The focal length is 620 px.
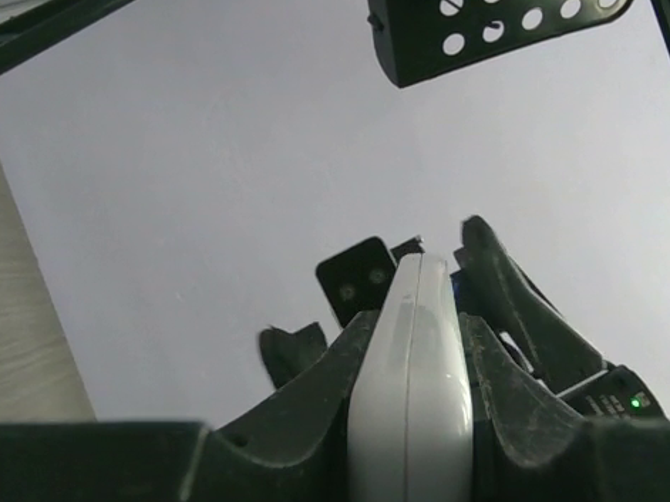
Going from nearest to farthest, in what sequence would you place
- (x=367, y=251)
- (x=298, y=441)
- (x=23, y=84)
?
(x=298, y=441) < (x=367, y=251) < (x=23, y=84)

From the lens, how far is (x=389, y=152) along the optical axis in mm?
840

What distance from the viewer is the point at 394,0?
1.761 feet

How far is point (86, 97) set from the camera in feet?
2.67

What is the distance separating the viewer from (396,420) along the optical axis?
77mm

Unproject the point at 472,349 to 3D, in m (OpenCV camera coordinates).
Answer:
(0.026, 0.018, 0.111)

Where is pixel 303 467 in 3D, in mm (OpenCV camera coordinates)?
(-3, 23, 65)

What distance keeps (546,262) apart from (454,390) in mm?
823

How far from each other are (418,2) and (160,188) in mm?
424

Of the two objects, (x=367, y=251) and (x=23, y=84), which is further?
(x=23, y=84)

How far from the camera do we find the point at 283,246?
0.82 m

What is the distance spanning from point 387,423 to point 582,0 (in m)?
0.62

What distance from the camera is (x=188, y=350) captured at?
0.81 meters

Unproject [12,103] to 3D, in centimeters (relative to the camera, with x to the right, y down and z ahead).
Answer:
(-38.6, -17.9, 80.5)

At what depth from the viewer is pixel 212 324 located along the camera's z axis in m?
0.81

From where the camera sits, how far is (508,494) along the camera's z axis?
0.199 ft

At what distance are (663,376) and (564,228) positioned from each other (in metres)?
0.27

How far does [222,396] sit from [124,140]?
34.5 centimetres

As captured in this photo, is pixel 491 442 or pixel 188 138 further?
pixel 188 138

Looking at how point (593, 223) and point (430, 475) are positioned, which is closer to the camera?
point (430, 475)

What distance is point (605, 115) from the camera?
86.6 cm

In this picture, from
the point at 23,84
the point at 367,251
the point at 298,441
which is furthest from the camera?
the point at 23,84

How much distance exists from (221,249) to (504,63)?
471 millimetres
